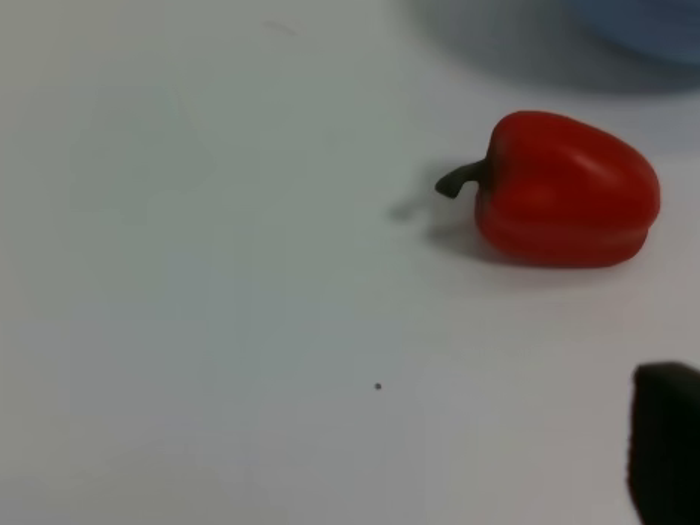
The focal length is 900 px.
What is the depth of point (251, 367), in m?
0.427
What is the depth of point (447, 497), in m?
0.383
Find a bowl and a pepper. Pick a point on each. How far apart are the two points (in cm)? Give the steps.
Bowl: pixel (669, 12), depth ≈ 46.1 cm
Pepper: pixel (567, 195), depth ≈ 42.0 cm
Difference across the image ≈ 11.3 cm
Depth difference = 46.1 - 42.0 = 4.1 cm
Distance = √(difference across the image² + depth difference²) = √(11.3² + 4.1²) = 12.0 cm
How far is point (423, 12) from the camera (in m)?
0.589
